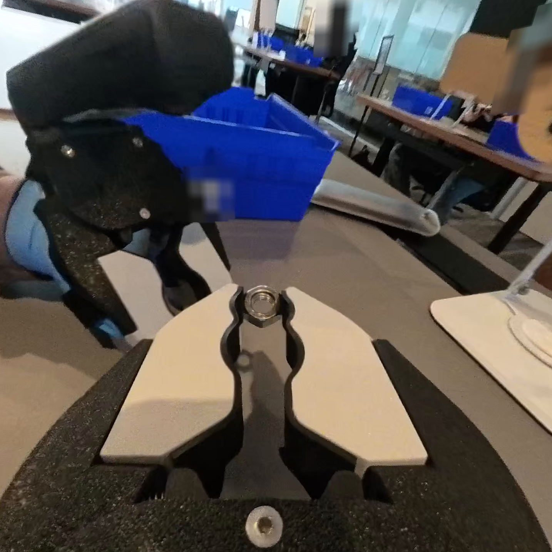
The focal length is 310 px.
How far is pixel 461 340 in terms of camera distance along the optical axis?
296 millimetres

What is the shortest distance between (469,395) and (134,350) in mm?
263

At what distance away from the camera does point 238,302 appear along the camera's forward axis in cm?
11.9

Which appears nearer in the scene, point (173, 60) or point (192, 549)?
point (192, 549)

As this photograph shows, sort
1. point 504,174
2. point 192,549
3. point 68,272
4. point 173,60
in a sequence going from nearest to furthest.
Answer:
point 192,549 → point 173,60 → point 68,272 → point 504,174

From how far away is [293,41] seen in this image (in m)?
4.850

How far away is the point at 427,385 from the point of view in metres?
0.077

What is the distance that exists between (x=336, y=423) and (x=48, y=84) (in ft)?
0.560

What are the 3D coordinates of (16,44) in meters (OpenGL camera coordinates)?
(-0.629, 0.548, -0.804)

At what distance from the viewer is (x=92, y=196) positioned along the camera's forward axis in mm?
155

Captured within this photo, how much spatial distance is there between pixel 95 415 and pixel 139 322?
96 mm

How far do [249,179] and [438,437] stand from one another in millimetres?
324

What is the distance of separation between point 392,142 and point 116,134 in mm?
2503

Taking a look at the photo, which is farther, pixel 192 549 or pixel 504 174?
pixel 504 174

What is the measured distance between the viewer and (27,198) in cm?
18.3

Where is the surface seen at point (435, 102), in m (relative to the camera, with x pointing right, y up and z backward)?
(0.925, 0.978, -1.993)

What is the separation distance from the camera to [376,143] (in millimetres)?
4800

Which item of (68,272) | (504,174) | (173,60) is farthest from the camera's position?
(504,174)

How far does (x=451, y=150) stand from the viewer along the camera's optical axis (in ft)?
5.632

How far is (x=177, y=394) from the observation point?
7.2 centimetres

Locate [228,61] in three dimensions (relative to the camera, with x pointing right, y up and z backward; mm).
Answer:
(-19, 80, -129)
